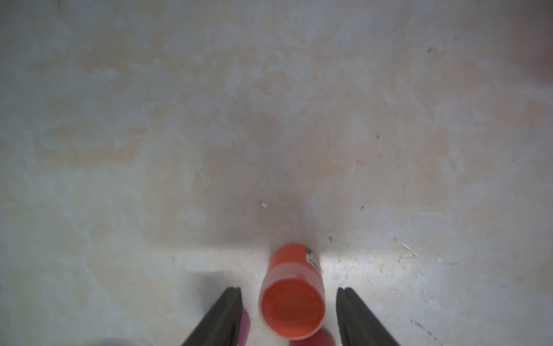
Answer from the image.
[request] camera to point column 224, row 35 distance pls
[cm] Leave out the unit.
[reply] 9.8
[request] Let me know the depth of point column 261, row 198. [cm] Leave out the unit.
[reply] 11.1
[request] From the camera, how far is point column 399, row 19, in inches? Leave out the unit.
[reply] 3.5
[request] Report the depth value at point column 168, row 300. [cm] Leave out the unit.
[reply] 12.9
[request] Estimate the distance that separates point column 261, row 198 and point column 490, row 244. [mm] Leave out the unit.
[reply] 127
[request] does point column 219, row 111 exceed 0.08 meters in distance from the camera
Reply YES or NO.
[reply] YES
